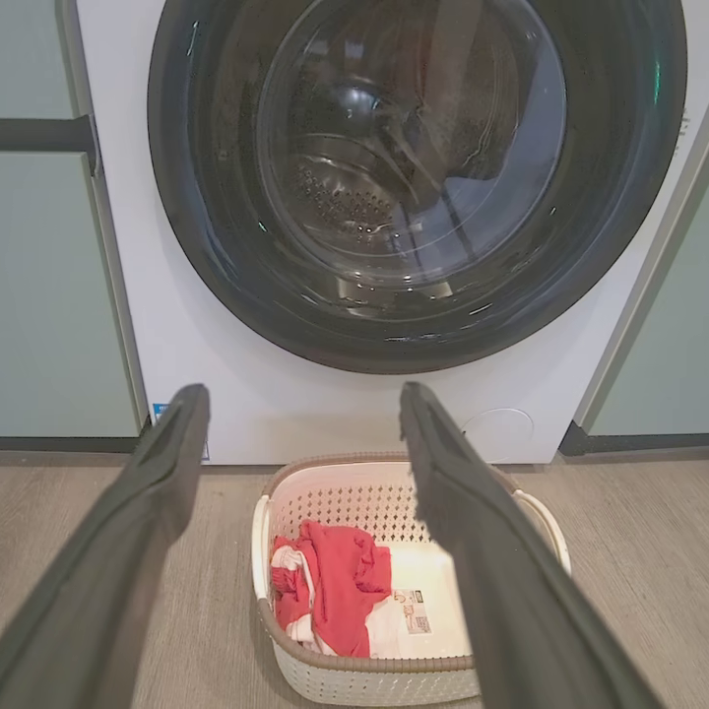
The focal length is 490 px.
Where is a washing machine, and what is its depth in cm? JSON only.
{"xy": [394, 163], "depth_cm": 50.2}
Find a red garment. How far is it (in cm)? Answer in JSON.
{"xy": [350, 564], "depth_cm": 48.5}
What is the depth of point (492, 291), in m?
0.536
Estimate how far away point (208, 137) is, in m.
0.447
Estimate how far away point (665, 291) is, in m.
0.586
